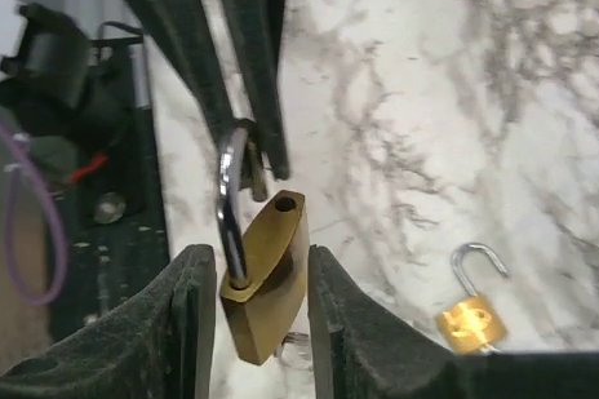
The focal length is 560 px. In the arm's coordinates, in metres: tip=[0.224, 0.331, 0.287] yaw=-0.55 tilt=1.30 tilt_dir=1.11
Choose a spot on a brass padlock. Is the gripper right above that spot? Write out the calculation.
Brass padlock: pixel (263, 286)
Spot straight below the gripper: (260, 256)
Gap right in the image: about 0.004 m
Gap up in the image: about -0.010 m
Image right, in the arm's axes = (cos(yaw), sin(yaw)) = (cos(-0.55), sin(-0.55)) = (0.853, -0.523)
Image up, in the arm's axes = (-sin(yaw), cos(yaw)) = (0.523, 0.853)
Move = gap right * image right + gap up * image up = 0.004 * (0.853, -0.523) + (-0.010) * (0.523, 0.853) = (-0.002, -0.011) m
New position = tip + move = (0.224, 0.331) + (-0.002, -0.011) = (0.222, 0.320) m
Length of the move = sqrt((-0.002)^2 + (-0.011)^2) = 0.011 m
Lined up (within 0.02 m)? 0.011 < 0.02, so yes
